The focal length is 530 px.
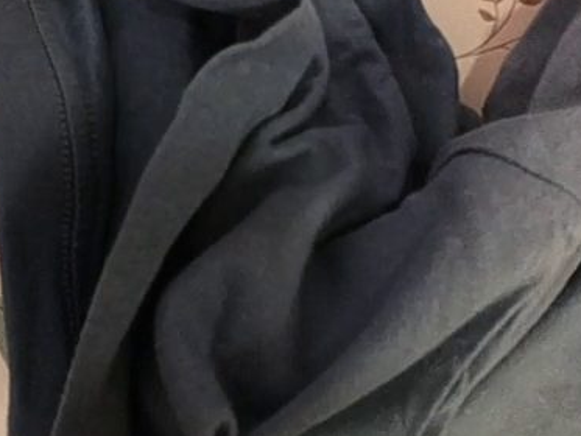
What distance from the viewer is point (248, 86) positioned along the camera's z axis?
119mm

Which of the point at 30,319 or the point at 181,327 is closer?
the point at 181,327

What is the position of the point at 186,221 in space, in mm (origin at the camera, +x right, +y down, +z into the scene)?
(-24, 1, 118)

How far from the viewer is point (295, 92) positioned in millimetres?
129

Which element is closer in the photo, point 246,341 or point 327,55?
point 246,341

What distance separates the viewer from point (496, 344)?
0.413 feet

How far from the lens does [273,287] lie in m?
0.118

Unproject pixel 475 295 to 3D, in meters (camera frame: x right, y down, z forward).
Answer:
(0.044, 0.018, 0.119)

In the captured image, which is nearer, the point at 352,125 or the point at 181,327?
the point at 181,327

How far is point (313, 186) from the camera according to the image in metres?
0.126

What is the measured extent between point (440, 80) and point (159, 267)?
97 mm

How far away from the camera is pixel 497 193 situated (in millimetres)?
124

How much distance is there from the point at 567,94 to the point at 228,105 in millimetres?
96

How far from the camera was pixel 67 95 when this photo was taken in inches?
5.10

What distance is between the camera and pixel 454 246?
0.393ft

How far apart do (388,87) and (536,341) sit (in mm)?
84

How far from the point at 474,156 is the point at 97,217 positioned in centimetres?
10.1

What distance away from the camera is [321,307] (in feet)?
0.419

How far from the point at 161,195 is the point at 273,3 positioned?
5.3 cm

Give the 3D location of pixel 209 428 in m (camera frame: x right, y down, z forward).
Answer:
(-0.014, 0.040, 0.093)

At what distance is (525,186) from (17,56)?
13.5cm
